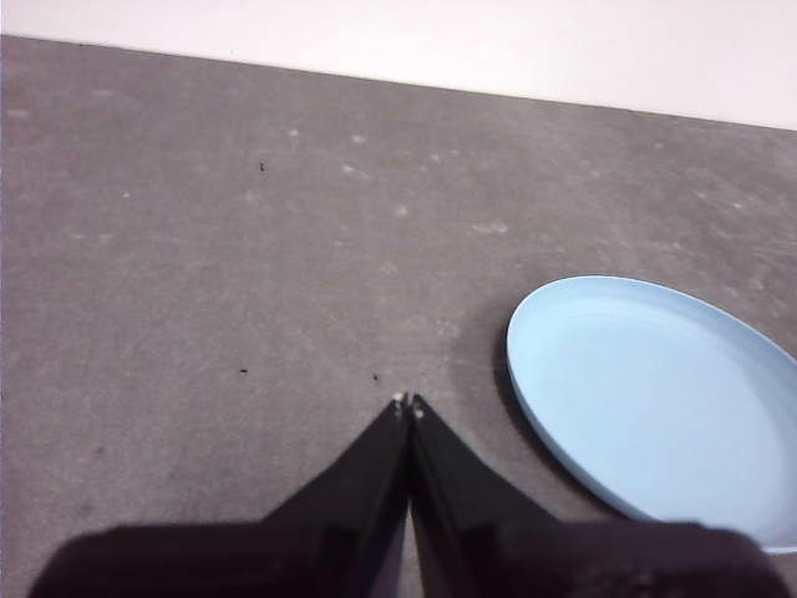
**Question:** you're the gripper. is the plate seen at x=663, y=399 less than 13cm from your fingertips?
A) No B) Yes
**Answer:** A)

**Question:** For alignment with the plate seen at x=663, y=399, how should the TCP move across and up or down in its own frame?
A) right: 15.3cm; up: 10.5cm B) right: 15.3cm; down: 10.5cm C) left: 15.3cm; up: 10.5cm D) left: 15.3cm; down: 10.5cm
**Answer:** B)

